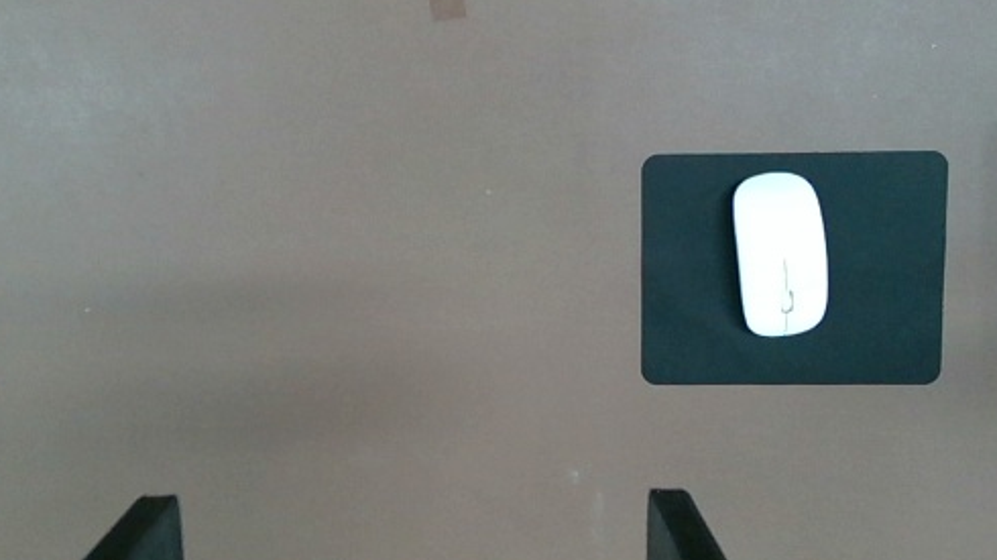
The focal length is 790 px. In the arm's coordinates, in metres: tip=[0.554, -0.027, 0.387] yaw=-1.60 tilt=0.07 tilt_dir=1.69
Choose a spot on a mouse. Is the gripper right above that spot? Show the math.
Mouse: pixel (780, 239)
Going straight down, the gripper lands at: (493, 241)
Error right in the picture ≈ 0.194 m
Error up in the picture ≈ 0.002 m
Picture right, in the arm's axes = (cos(yaw), sin(yaw)) = (cos(-1.60), sin(-1.60)) = (-0.029, -1.000)
Picture up, in the arm's axes = (-sin(yaw), cos(yaw)) = (1.000, -0.029)
Move = error right · picture right + error up · picture up = 0.194 · (-0.029, -1.000) + 0.002 · (1.000, -0.029) = (-0.004, -0.194) m
Target = tip + move = (0.554, -0.027) + (-0.004, -0.194) = (0.550, -0.221) m
Distance to move = √((-0.004)² + (-0.194)²) = 0.194 m
Lined up (within 0.02 m)? 0.194 ≥ 0.02, so no
